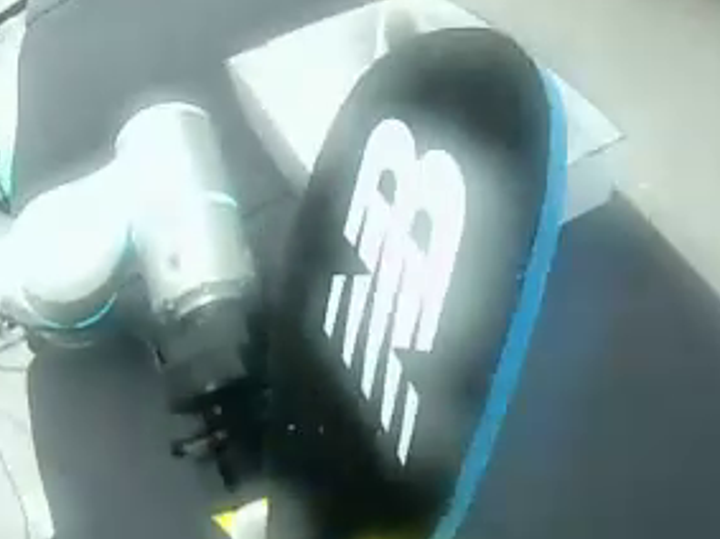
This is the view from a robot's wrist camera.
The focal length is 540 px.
Give the 3D distance separating the surface at (x=293, y=59) and the surface at (x=36, y=184). Give it in centimetres. Around 45.7 centimetres
Depth to the surface at (x=293, y=59), please. Give it in centimetres. Around 60.8 centimetres
Depth of the surface at (x=222, y=125) from the viewer in centimetres? Around 70.9 centimetres
camera to the surface at (x=197, y=344) distance pls
Give it in centimetres. Around 38.3 centimetres
Where along the depth axis is the surface at (x=36, y=184), counting from the camera in centimetres? Around 73.6 centimetres
Depth reading at the surface at (x=652, y=413) in centimetres? Around 41.2 centimetres
At what distance from the camera does the surface at (x=194, y=184) appear in centimetres? Around 42.9 centimetres
Range to the surface at (x=80, y=301) in centimetres? Around 41.4 centimetres
